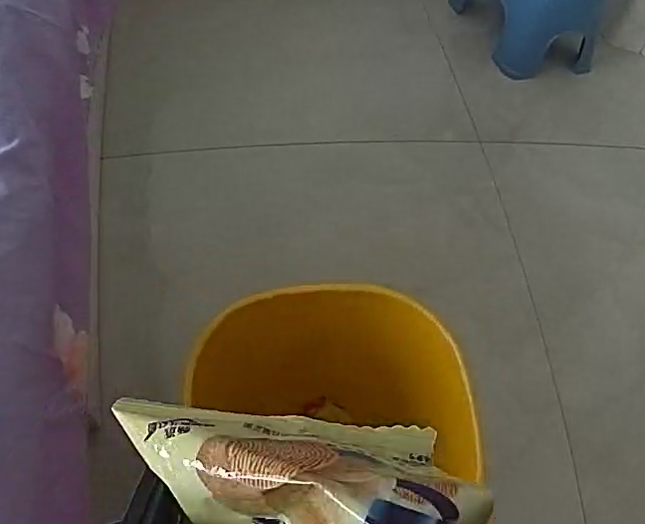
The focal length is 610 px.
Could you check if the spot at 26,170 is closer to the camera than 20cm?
Nope.
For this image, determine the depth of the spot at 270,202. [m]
Roughly 0.939m.
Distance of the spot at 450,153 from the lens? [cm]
Roughly 104.0cm.
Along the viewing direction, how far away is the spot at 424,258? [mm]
Roughly 930mm.
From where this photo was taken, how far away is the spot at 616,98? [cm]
Roughly 120.3cm.
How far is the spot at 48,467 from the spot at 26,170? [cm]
Roughly 20.1cm.
